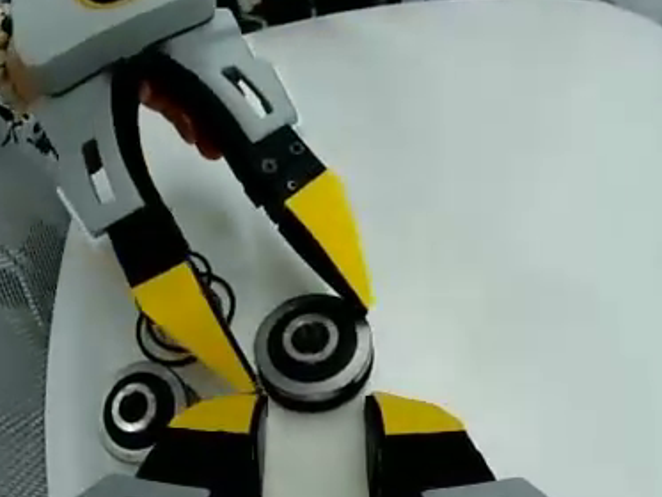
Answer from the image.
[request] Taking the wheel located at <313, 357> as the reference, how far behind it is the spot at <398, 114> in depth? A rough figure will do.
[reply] Looks like 135 mm.
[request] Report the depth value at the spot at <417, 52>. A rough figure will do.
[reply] I'd say 343 mm.
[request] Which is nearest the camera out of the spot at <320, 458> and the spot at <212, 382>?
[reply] The spot at <320, 458>, by the look of it.
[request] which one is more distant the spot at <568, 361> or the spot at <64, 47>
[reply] My answer is the spot at <568, 361>.
